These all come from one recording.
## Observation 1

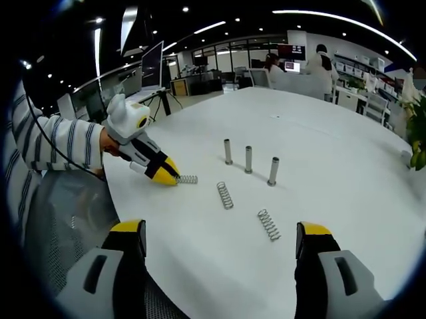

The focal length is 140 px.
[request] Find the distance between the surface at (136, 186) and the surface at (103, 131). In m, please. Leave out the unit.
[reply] 0.146
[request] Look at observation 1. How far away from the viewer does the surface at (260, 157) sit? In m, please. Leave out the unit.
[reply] 0.317
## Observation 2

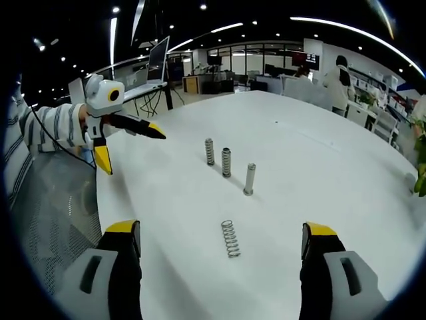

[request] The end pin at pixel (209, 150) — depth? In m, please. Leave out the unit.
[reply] 0.275
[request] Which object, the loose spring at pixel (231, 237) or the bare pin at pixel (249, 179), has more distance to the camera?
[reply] bare pin
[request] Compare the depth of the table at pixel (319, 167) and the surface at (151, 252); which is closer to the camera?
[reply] surface at (151, 252)
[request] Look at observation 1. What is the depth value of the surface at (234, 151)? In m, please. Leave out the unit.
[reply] 0.349
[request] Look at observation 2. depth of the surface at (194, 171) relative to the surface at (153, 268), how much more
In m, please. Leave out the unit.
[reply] 0.152
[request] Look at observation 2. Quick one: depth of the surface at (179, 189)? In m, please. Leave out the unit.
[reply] 0.245
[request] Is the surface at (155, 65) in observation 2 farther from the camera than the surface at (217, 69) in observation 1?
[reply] no
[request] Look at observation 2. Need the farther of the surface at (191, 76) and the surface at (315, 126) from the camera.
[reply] surface at (191, 76)
